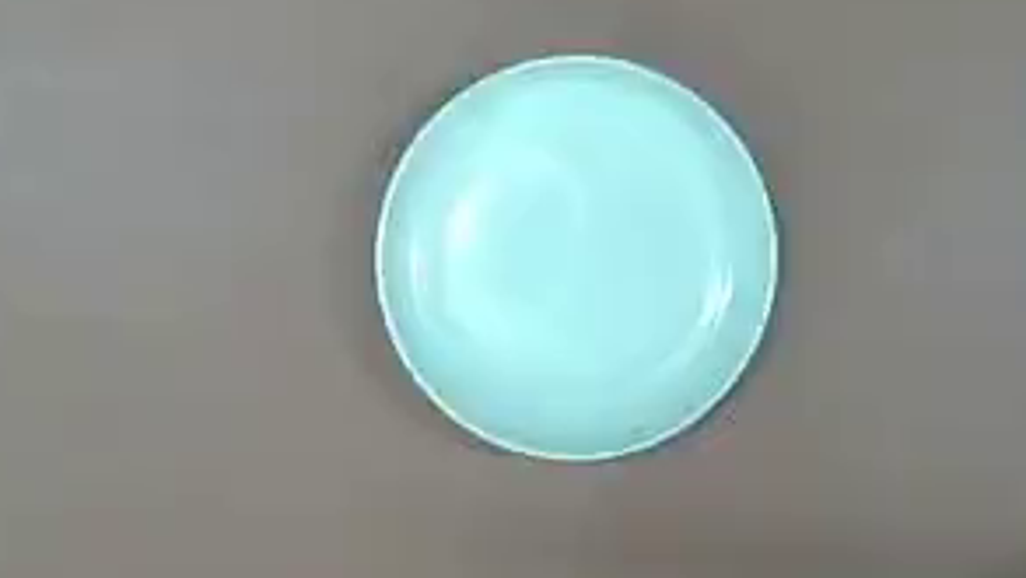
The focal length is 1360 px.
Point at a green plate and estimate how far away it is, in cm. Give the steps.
Pixel: (576, 229)
Endpoints: (576, 57), (576, 460)
Span in pixels = 460 - 57 = 403 px
True span ≈ 20.0 cm
Distance from the camera = focal length · true span / span in pixels = 1360 · 20.0 / 403 = 67.5 cm
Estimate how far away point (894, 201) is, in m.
0.702
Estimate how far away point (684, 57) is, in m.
0.692
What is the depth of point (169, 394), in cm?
69.7
